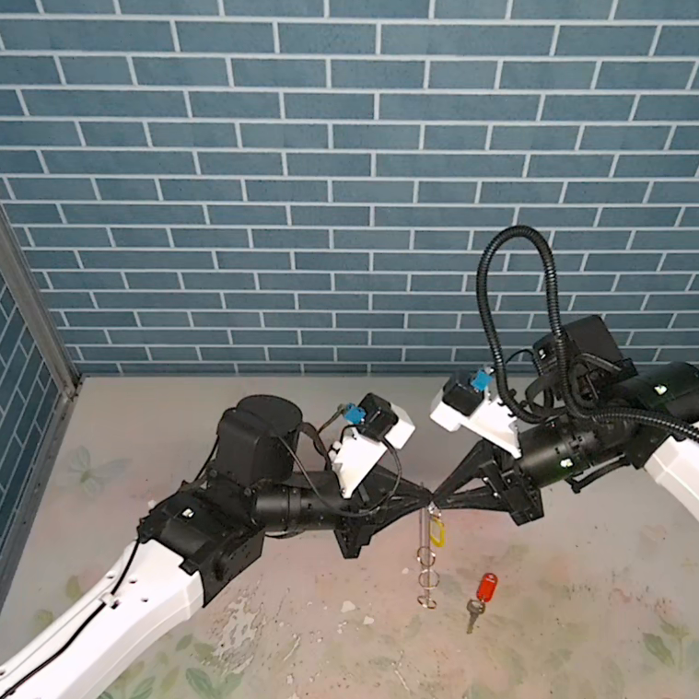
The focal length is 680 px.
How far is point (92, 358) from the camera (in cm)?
124.5
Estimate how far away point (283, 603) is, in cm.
95.3
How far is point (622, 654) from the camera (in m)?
0.912
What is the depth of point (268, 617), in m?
0.941
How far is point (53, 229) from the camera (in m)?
1.038
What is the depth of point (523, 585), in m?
0.978
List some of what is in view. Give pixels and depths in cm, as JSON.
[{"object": "key with red tag", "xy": [485, 590], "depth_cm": 96.5}]
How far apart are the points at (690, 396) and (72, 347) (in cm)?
105.8
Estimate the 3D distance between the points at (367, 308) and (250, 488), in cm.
65.7
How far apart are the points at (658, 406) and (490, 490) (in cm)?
19.0
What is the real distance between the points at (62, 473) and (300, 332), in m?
0.460
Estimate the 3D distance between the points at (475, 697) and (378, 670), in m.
0.129
